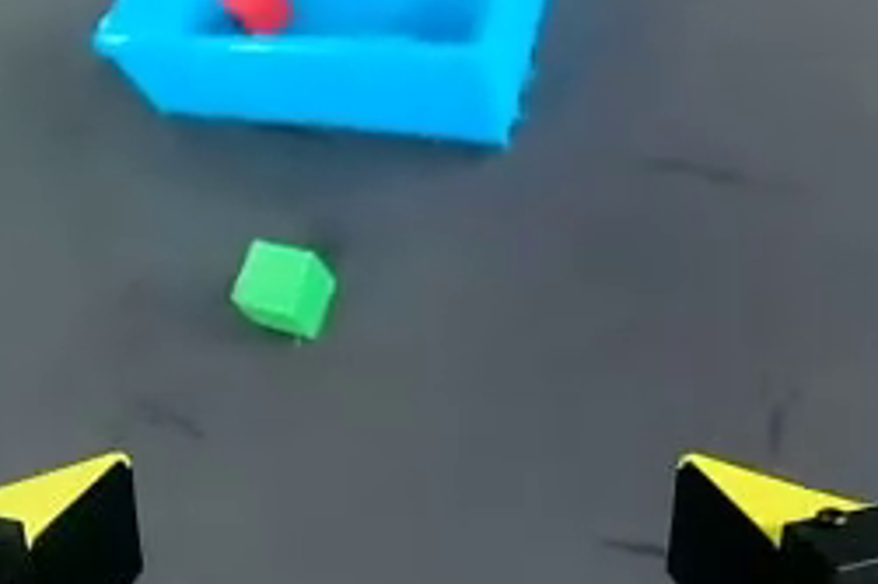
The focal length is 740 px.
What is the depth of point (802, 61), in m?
0.33
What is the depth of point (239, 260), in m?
0.36
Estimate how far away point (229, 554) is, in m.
0.28
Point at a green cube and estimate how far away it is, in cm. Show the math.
Location: (285, 288)
Edge pixels: (238, 273), (331, 304)
Size in the image = √((331 − 238)² + (304 − 273)²) = 98 px
Actual size ≈ 4.3 cm
Distance from the camera = focal length × actual size / size in the image = 740 × 4.3 / 98 = 32.5 cm
